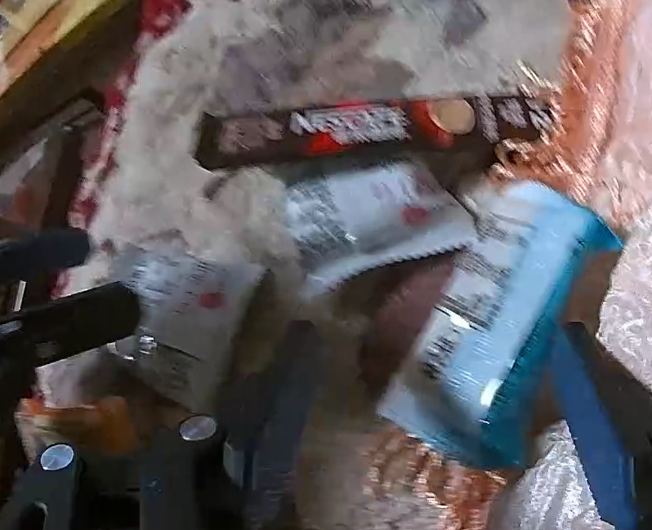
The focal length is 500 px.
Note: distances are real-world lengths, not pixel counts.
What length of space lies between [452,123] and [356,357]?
87 millimetres

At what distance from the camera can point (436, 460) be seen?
0.134m

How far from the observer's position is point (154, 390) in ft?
0.667

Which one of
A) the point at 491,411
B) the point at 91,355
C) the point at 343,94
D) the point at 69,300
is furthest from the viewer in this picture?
the point at 91,355

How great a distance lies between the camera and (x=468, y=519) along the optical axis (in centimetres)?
12.0

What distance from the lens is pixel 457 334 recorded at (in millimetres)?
130

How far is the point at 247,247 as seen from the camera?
0.700ft

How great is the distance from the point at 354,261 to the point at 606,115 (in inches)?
4.00

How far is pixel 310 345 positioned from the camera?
113 millimetres

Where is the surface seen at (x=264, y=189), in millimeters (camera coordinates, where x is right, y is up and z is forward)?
(-28, 32, 219)

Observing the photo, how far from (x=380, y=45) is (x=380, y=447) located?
0.176 metres

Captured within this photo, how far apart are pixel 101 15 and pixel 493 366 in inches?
22.44

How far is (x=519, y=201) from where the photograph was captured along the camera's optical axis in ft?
0.440

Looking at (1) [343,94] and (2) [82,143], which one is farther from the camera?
(2) [82,143]

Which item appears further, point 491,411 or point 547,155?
point 547,155

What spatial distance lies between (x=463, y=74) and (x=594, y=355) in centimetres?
14.2

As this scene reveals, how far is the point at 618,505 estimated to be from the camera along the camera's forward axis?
0.062 meters

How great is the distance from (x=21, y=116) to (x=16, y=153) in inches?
10.52

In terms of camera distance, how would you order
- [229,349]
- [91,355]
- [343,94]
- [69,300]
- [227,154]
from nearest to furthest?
1. [69,300]
2. [227,154]
3. [229,349]
4. [343,94]
5. [91,355]

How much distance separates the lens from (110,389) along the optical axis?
0.711 feet

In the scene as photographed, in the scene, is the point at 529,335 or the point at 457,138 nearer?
the point at 529,335

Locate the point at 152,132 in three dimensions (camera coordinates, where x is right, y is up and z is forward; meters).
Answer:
(-0.111, 0.078, 0.293)

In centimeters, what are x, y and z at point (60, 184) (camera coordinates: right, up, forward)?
(-22.4, 5.9, 37.2)
